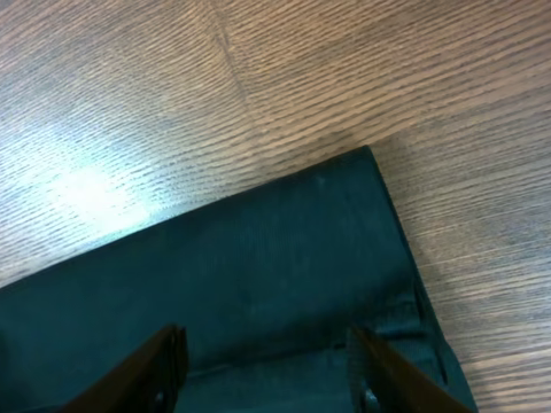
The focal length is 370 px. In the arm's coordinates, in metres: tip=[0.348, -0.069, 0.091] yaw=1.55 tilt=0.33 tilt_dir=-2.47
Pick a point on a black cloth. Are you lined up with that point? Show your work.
Black cloth: at (281, 264)
Where the gripper would land: (308, 242)
Error right in the picture ~ -0.014 m
Error up in the picture ~ -0.012 m
Picture right, in the arm's axes = (cos(yaw), sin(yaw)) = (cos(1.55), sin(1.55)) = (0.021, 1.000)
Picture up, in the arm's axes = (-sin(yaw), cos(yaw)) = (-1.000, 0.021)
Move = error right * picture right + error up * picture up = -0.014 * (0.021, 1.000) + (-0.012) * (-1.000, 0.021) = (0.012, -0.014) m
Goal = tip + move = (0.348, -0.069) + (0.012, -0.014) = (0.360, -0.083) m
Distance to move = sqrt(0.012**2 + (-0.014)**2) = 0.018 m
Lined up (within 0.02 m)? 0.018 < 0.02, so yes
